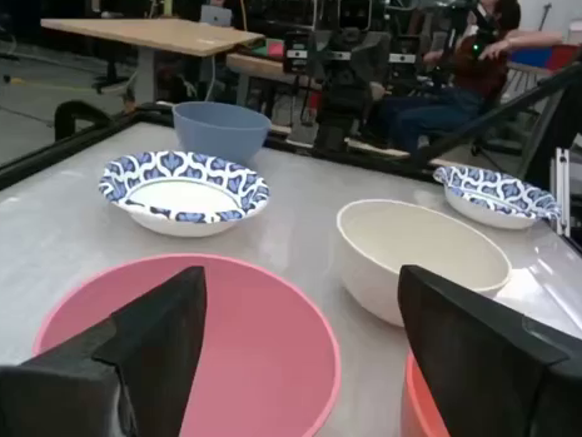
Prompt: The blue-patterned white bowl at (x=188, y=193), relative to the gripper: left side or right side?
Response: left

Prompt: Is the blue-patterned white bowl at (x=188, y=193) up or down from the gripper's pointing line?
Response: down

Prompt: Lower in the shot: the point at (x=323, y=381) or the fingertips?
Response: the point at (x=323, y=381)

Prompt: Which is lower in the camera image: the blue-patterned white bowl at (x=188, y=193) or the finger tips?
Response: the finger tips

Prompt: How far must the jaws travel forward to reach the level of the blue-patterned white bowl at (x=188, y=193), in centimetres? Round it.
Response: 41

